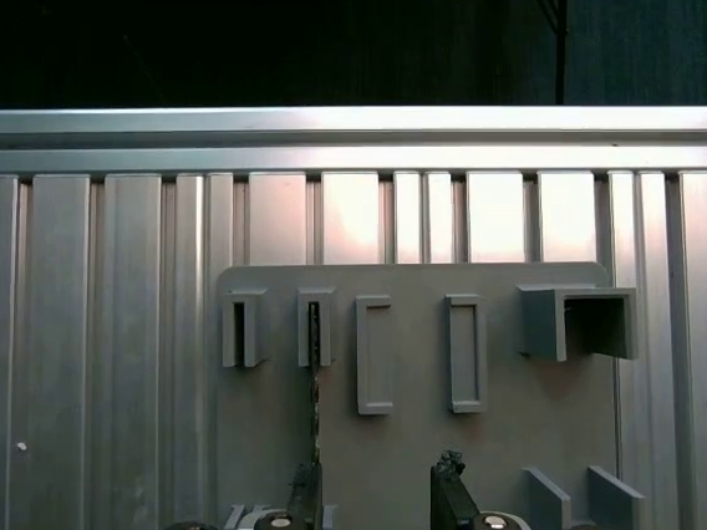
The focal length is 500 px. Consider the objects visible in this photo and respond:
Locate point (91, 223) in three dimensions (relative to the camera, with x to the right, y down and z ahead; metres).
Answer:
(-0.144, -0.023, 0.267)

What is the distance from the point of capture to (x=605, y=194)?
0.913 feet

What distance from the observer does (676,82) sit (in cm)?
114.5

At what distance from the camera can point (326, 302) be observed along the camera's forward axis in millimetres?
238

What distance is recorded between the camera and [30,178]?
26.7cm

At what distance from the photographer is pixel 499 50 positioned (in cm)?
113.2

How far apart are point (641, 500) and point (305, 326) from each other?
0.172m

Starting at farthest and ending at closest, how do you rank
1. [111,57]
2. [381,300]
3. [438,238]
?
[111,57] > [438,238] > [381,300]

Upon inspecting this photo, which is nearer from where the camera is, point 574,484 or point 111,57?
point 574,484

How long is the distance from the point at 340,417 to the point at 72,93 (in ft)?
3.786

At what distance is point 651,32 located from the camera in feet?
3.797

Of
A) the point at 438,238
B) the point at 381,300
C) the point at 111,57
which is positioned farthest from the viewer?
the point at 111,57

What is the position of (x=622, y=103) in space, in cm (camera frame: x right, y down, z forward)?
(61.3, -36.7, 113.3)

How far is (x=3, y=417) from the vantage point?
0.838ft

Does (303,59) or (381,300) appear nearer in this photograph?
(381,300)

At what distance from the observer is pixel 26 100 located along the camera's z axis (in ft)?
3.603

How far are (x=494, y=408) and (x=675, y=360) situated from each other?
0.349 ft

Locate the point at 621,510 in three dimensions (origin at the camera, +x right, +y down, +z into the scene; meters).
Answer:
(0.125, 0.115, 0.230)

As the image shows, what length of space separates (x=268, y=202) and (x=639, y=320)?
213mm

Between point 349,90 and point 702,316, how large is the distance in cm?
96.0

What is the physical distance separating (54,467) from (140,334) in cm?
8.4

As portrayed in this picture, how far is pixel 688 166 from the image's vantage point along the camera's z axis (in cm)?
27.8
